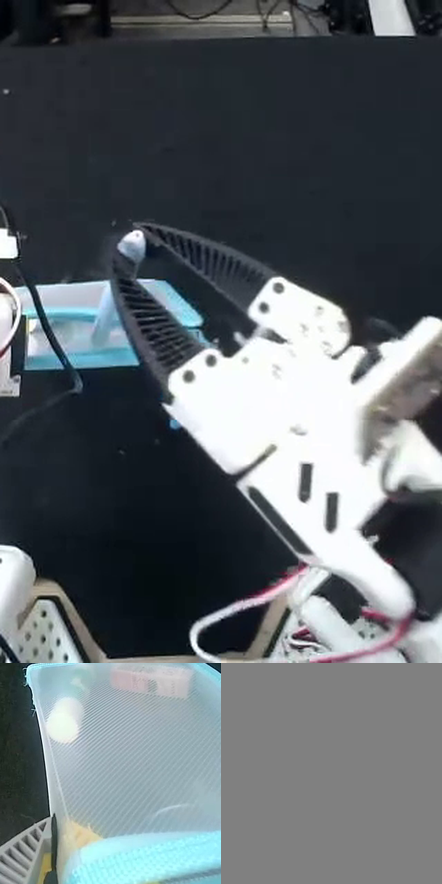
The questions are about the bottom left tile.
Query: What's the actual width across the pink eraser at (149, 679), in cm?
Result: 2.1 cm.
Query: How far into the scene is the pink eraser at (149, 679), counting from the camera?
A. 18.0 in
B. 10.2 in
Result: B. 10.2 in
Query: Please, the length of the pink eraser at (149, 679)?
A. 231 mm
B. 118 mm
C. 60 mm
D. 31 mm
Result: C. 60 mm
